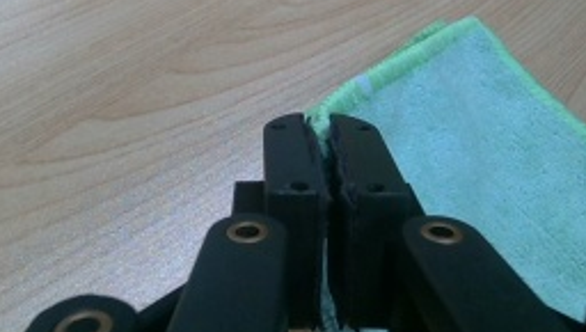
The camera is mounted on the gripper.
**Please report the distance between the lens and point (113, 257).**
about 5.1 in

**Is point (470, 37) nearer the camera than point (417, 140), or is it the reverse?**
point (417, 140)

**Is point (163, 117) less than 10 in out from the lens?**
yes

**Find the depth of point (181, 330).**
about 2.3 in

**Tell me if point (486, 97) is nearer to the camera than 3 in.**
no

**How far is point (191, 145) from me, looking through this camera?**
about 5.9 in

**Please determine how far apart point (470, 37) and point (163, 117) are.**
about 4.4 in

